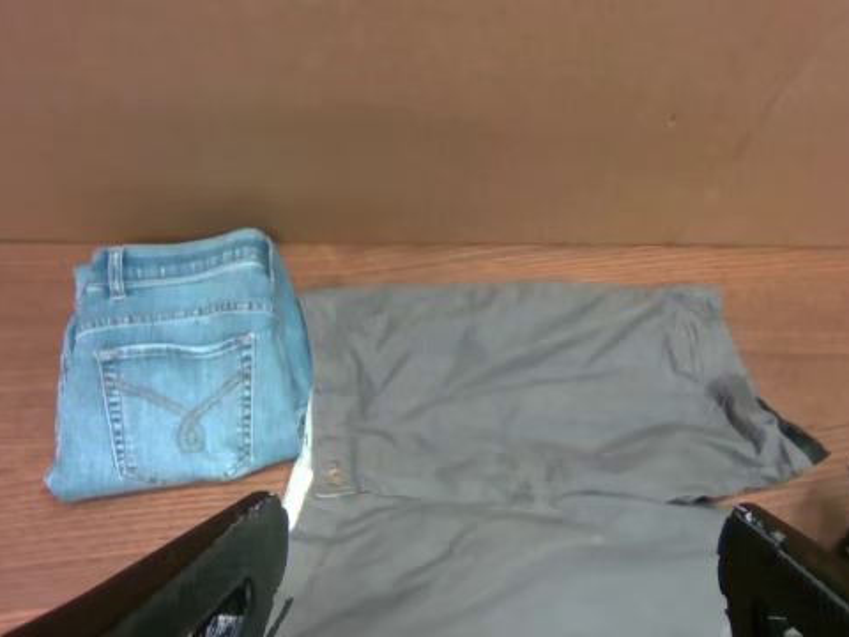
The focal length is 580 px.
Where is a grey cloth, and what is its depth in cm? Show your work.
Location: (538, 407)
Edges: (313, 460), (816, 460)
Span in the image = 816 - 313 = 503 px
Actual span ≈ 54.6 cm
Depth = focal length * actual span / span in the image = 580 * 54.6 / 503 = 63.0 cm
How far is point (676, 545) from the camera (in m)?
0.584
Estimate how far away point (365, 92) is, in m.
0.499
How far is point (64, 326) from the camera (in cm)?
59.2
